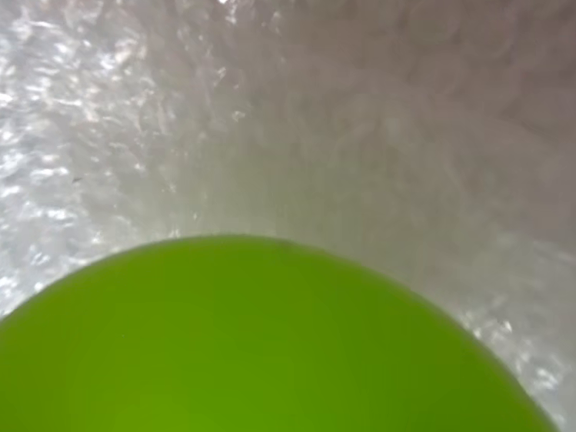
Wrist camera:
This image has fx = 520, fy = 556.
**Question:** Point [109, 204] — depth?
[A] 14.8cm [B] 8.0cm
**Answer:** [A]

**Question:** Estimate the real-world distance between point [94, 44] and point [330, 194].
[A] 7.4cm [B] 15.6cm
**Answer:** [A]

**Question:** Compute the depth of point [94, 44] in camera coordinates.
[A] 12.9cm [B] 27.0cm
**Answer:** [A]

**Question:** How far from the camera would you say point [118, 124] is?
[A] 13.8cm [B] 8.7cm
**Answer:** [A]

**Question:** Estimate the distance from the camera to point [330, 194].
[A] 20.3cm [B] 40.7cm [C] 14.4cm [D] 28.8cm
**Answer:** [C]

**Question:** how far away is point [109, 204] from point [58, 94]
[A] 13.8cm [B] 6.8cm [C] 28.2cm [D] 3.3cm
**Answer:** [D]

